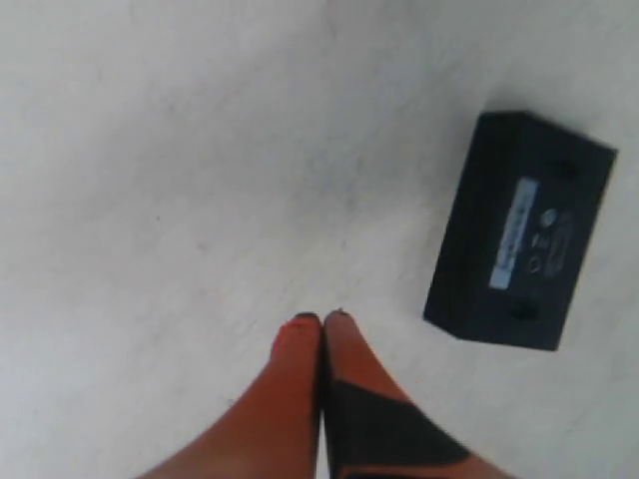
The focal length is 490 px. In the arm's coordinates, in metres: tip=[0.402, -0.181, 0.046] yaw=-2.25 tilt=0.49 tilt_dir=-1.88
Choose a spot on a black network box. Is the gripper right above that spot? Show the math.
Black network box: pixel (479, 259)
Spot straight below the gripper: (251, 283)
Error right in the image ≈ 0.079 m
Error up in the image ≈ 0.005 m
Image right, in the arm's axes = (cos(yaw), sin(yaw)) = (cos(-2.25), sin(-2.25)) = (-0.628, -0.778)
Image up, in the arm's axes = (-sin(yaw), cos(yaw)) = (0.778, -0.628)
Move = error right × image right + error up × image up = 0.079 × (-0.628, -0.778) + 0.005 × (0.778, -0.628) = (-0.046, -0.065) m
Goal = tip + move = (0.402, -0.181) + (-0.046, -0.065) = (0.356, -0.246) m
Distance to move = √((-0.046)² + (-0.065)²) = 0.080 m
Lined up (within 0.02 m)? 0.080 ≥ 0.02, so no
